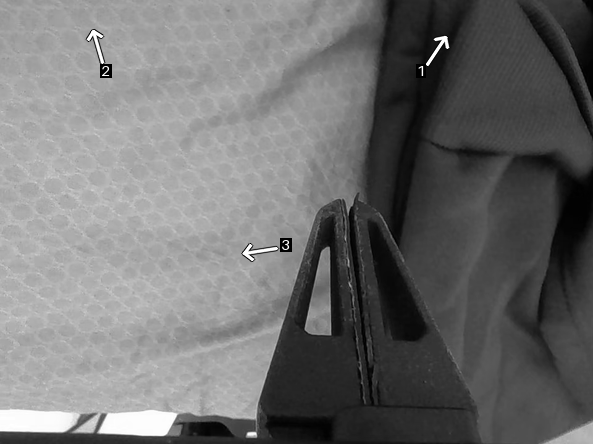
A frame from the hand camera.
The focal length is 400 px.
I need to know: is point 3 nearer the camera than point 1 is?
no
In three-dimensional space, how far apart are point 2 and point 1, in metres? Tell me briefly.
Best guess: 0.141 m.
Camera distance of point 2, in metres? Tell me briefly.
That's 0.154 m.
